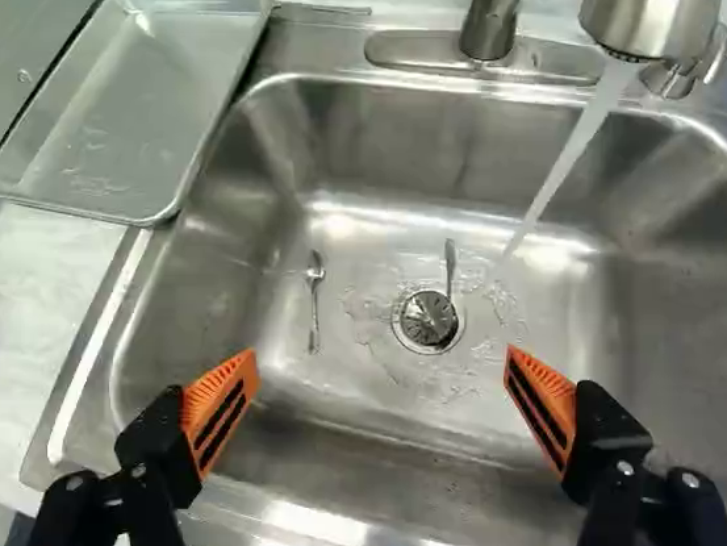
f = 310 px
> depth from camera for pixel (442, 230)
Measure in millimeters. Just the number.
500
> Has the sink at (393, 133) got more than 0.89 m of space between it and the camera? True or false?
false
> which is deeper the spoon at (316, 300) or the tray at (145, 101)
spoon
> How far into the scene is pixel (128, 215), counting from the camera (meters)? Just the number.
0.294
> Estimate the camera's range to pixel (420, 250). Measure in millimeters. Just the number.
501
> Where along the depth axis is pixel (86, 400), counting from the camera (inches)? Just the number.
10.6
